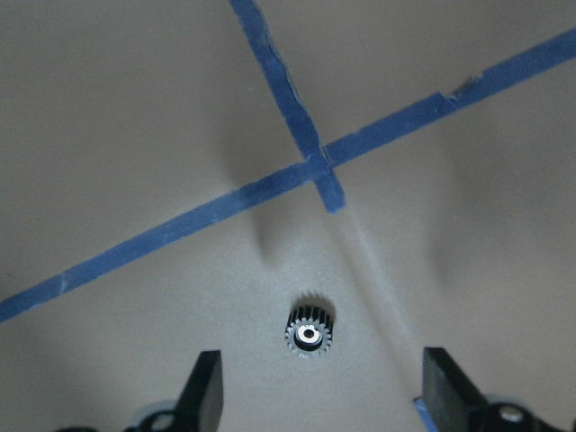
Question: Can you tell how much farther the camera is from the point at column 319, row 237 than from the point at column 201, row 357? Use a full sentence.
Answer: The difference in camera distance, the point at column 319, row 237 minus the point at column 201, row 357, is 4.1 cm.

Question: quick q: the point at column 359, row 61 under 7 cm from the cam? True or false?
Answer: False

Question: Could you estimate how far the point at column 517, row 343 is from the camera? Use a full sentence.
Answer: The depth at the point at column 517, row 343 is 19.1 cm.

